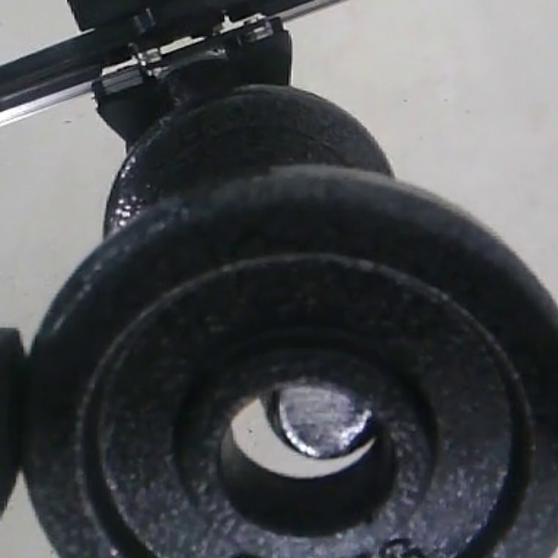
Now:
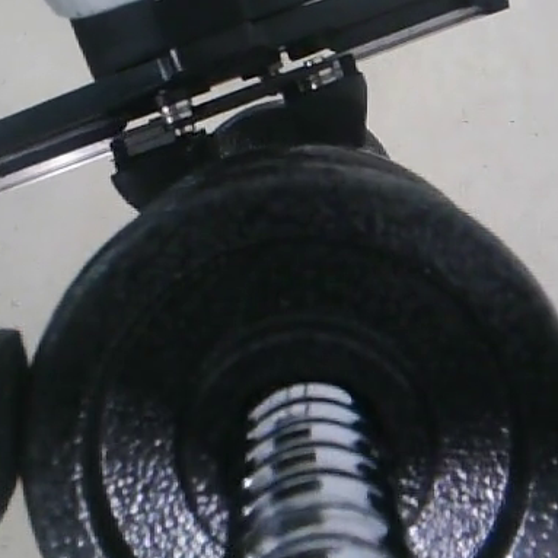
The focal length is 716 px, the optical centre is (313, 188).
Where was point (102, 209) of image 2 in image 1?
[72, 175]
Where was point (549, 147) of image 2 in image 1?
[475, 125]
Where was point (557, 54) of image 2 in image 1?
[485, 46]
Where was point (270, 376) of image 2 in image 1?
moved
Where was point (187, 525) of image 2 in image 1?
on the gripper
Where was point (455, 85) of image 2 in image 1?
[394, 72]
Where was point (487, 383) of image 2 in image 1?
moved
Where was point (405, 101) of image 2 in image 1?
[349, 85]
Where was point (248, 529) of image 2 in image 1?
on the gripper
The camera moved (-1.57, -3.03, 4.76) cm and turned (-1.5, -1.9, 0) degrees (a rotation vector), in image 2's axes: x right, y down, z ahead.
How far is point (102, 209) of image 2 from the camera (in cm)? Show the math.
Match in image 1: (72, 175)
Lens distortion: small
With the camera's turn undone = (72, 175) rotated by (1.5, 1.9, 0) degrees = (98, 156)
Disparity in y = 156 − 209 = -53 px
Pixels from centre = 156 − 188 = -32 px
Depth = (focal length × move down − pixels from centre × move ahead) / disparity = (716 × (-3.03) − (-32) × 4.76) / (-53) = (-2169.48 − (-152.32)) / (-53) = -2017.16 / (-53) = 38.1 cm
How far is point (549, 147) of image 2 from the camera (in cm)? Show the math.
Match in image 1: (475, 125)
Lens distortion: small
With the camera's turn undone = (475, 125) rotated by (1.5, 1.9, 0) degrees = (501, 105)
Disparity in x = 501 − 549 = -48 px
Pixels from centre = 501 − 313 = 188 px
Depth = (focal length × move right − pixels from centre × move ahead) / disparity = (716 × (-1.57) − 188 × 4.76) / (-48) = (-1124.12 − 894.88) / (-48) = -2019 / (-48) = 42.1 cm
